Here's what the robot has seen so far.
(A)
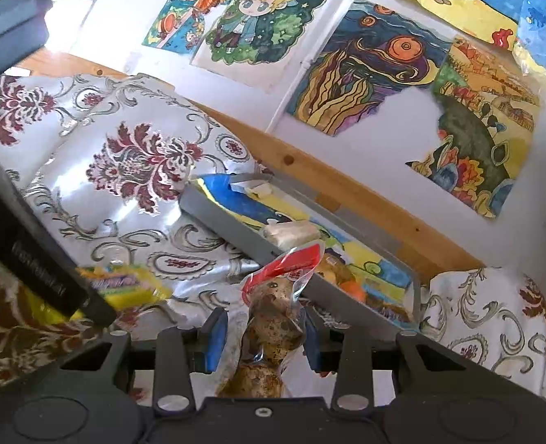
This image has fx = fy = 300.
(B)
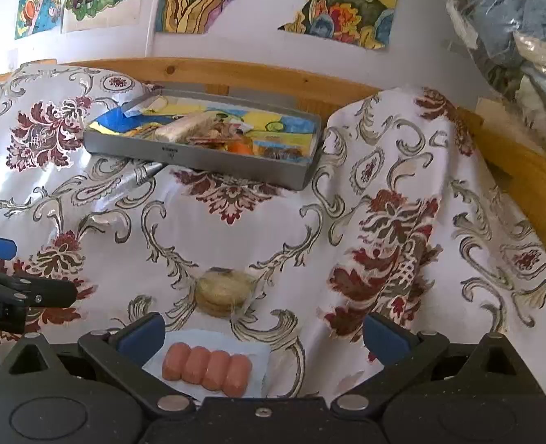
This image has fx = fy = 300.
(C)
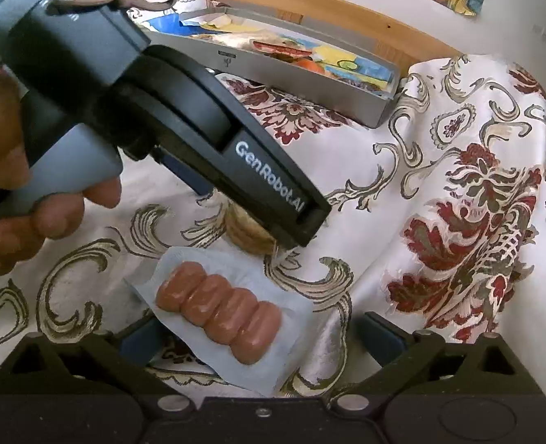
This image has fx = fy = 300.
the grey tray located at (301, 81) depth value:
297 mm
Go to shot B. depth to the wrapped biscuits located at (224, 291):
252 mm
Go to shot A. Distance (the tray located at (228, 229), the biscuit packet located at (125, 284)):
190 mm
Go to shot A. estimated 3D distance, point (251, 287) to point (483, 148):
623 mm
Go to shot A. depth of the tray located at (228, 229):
381 mm
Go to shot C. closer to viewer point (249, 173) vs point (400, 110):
point (249, 173)
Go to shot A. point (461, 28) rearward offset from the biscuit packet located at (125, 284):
308 mm
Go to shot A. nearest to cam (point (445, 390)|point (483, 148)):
point (445, 390)
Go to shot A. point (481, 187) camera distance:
541 mm
